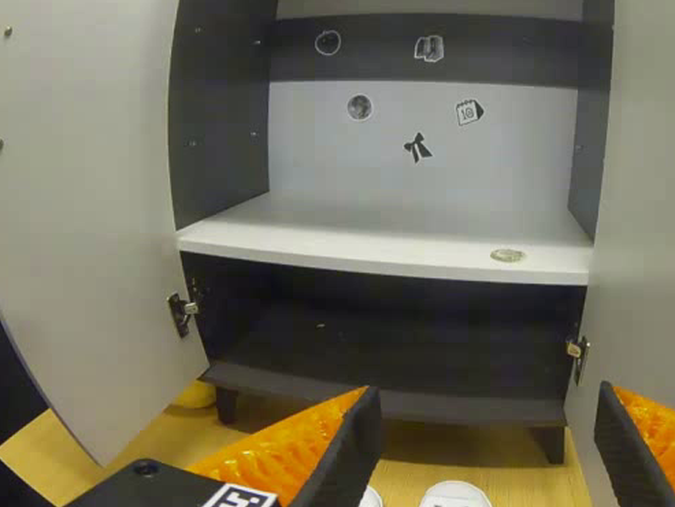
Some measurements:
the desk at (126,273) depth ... not in view
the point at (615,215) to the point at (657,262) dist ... 93mm
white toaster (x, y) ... can't see any white toaster
